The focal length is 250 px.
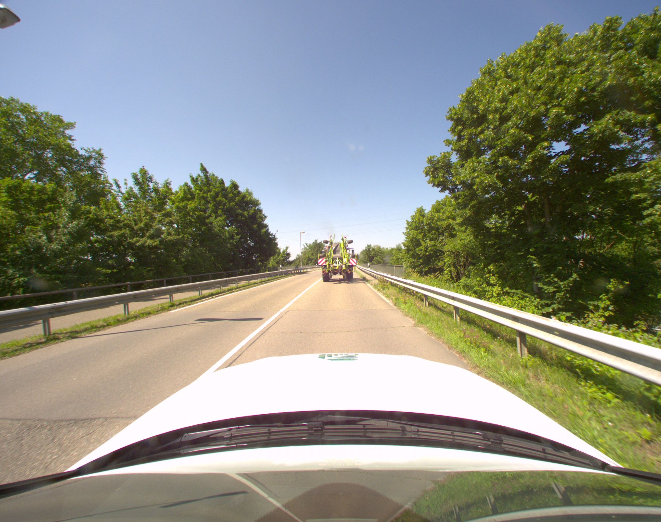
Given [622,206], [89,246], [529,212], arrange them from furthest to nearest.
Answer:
[89,246], [529,212], [622,206]

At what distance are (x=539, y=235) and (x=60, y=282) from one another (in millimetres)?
19172

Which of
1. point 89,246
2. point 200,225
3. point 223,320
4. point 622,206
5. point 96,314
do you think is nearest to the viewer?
point 223,320

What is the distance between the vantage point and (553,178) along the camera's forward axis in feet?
20.6

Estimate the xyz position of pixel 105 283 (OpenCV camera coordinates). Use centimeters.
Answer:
(-1165, 122, 1253)

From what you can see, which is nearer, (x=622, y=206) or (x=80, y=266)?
(x=622, y=206)

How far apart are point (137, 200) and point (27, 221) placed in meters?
8.92

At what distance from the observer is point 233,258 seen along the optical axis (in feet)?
85.8

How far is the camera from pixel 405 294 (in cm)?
922

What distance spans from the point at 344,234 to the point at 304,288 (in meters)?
5.36

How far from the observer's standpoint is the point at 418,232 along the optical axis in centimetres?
1960

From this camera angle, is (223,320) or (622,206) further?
(622,206)

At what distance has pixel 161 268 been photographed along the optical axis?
15.5 metres

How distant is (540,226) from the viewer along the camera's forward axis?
28.3 ft

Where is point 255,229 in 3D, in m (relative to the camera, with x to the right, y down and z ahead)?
(-9.19, -3.50, 28.70)

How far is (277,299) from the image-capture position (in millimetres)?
9877

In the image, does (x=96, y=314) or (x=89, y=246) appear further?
(x=89, y=246)

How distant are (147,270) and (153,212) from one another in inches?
158

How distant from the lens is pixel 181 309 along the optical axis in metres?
8.11

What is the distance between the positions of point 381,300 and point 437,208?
12295 mm

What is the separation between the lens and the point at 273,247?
31.9m

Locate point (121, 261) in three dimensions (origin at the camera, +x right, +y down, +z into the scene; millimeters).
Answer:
(-12027, 92, 13948)

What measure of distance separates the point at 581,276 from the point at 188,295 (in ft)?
50.6
